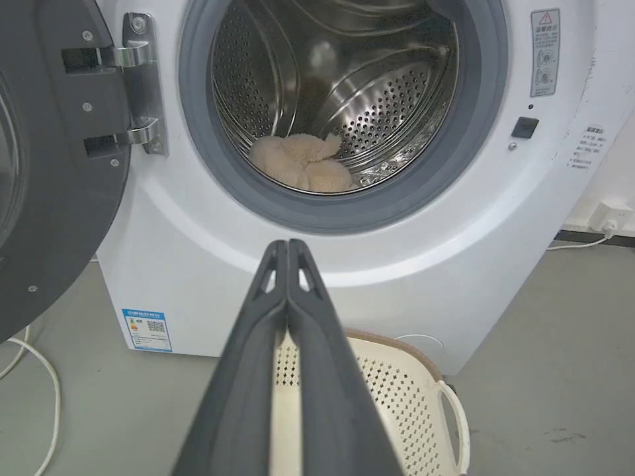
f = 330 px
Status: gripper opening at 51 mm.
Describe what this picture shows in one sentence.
A gripper points toward an open white front-loading washing machine with a fluffy beige item in its drum and a cream perforated basket on the grey floor below.
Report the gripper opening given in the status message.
The gripper opening is 51 mm.
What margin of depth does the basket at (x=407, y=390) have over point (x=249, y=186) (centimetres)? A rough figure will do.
13 centimetres
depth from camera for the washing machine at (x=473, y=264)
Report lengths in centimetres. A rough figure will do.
45 centimetres
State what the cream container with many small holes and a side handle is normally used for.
It is normally used for holding or carrying things such as laundry.
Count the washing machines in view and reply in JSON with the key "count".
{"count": 1}
